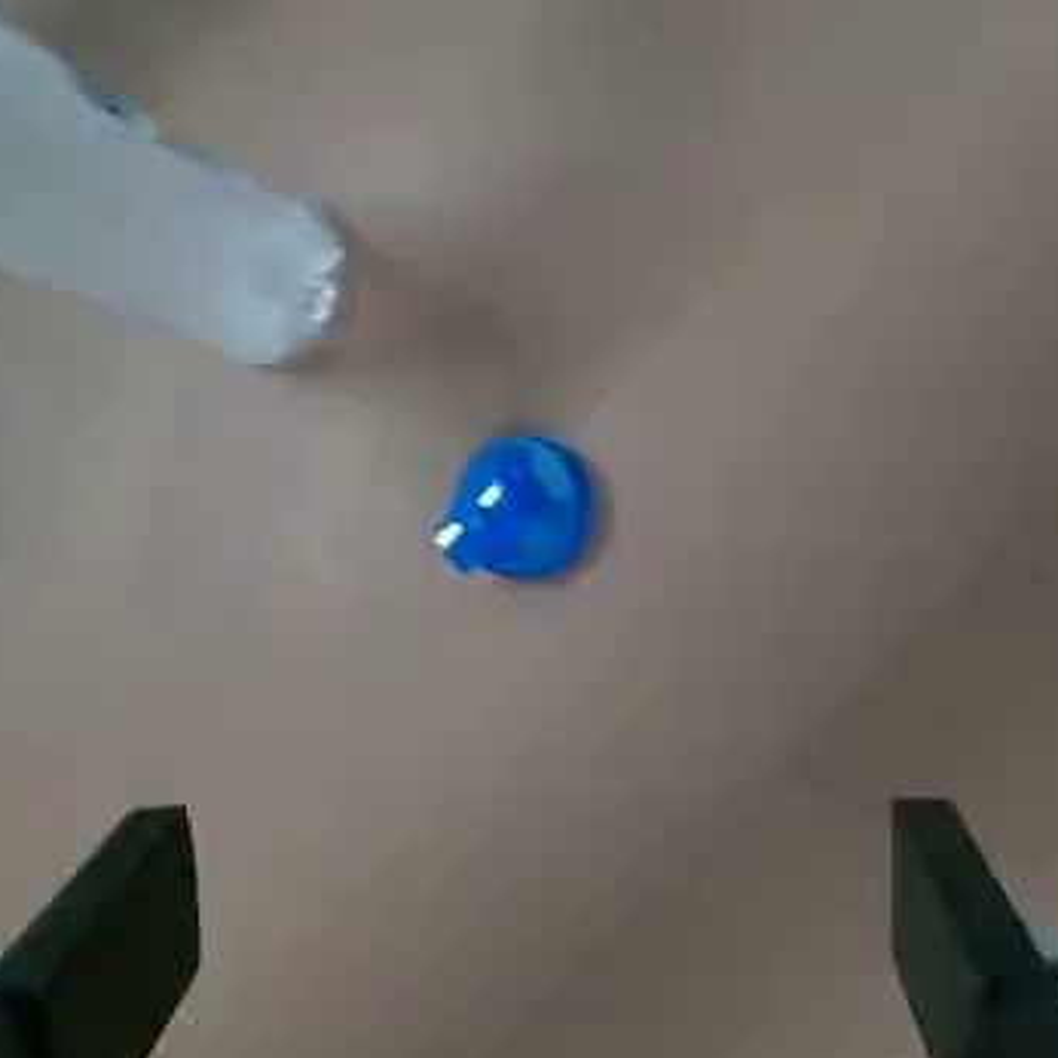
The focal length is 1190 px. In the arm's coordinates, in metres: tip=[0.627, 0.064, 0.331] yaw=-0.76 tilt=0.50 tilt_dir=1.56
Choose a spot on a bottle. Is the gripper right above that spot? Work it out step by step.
Bottle: pixel (38, 209)
Where the gripper would land: (901, 725)
Offset right in the image ≈ -0.280 m
Offset up in the image ≈ 0.190 m
Image right, in the arm's axes = (cos(yaw), sin(yaw)) = (cos(-0.76), sin(-0.76)) = (0.725, -0.689)
Image up, in the arm's axes = (-sin(yaw), cos(yaw)) = (0.689, 0.725)
Move = offset right * image right + offset up * image up = -0.280 * (0.725, -0.689) + 0.190 * (0.689, 0.725) = (-0.072, 0.331) m
New position = tip + move = (0.627, 0.064) + (-0.072, 0.331) = (0.555, 0.395) m
Distance to move = sqrt((-0.072)^2 + 0.331^2) = 0.339 m
Lined up (within 0.02 m)? 0.339 >= 0.02, so no
